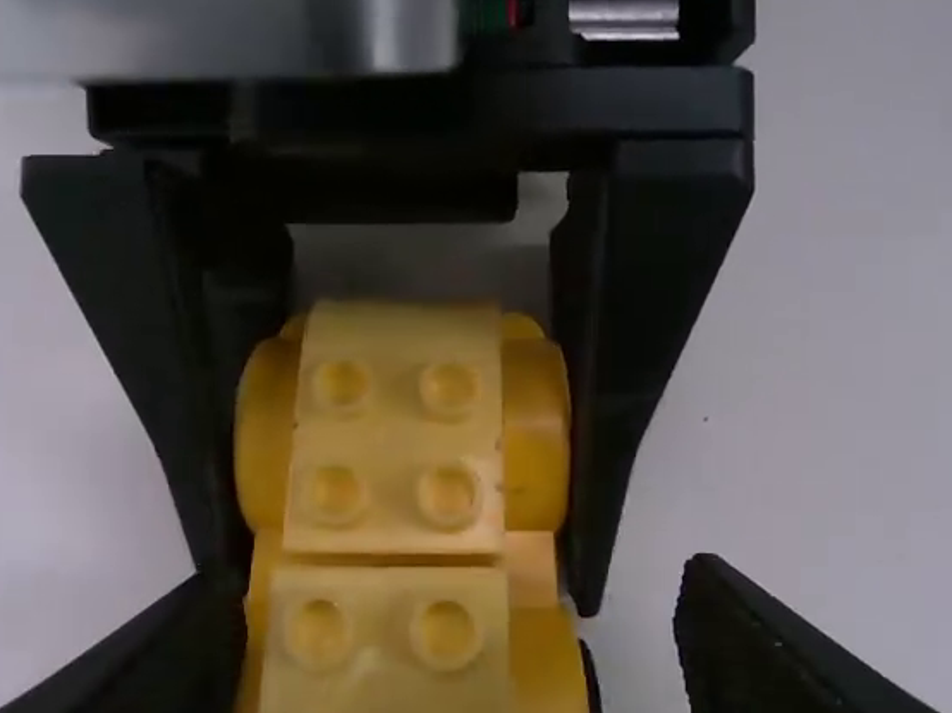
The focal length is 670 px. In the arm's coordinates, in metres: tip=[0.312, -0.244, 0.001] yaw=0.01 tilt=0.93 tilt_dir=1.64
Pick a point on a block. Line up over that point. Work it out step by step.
Block: at (384, 657)
Where the gripper would land: (461, 596)
Gap right in the image ~ -0.009 m
Gap up in the image ~ -0.008 m
Image right, in the arm's axes = (cos(yaw), sin(yaw)) = (cos(0.01), sin(0.01)) = (1.000, 0.010)
Image up, in the arm's axes = (-sin(yaw), cos(yaw)) = (-0.010, 1.000)
Move = gap right * image right + gap up * image up = -0.009 * (1.000, 0.010) + (-0.008) * (-0.010, 1.000) = (-0.009, -0.008) m
Goal = tip + move = (0.312, -0.244) + (-0.009, -0.008) = (0.303, -0.252) m
Distance to move = sqrt((-0.009)**2 + (-0.008)**2) = 0.012 m
Lined up before moving (within 0.02 m)? 0.012 < 0.02, so yes
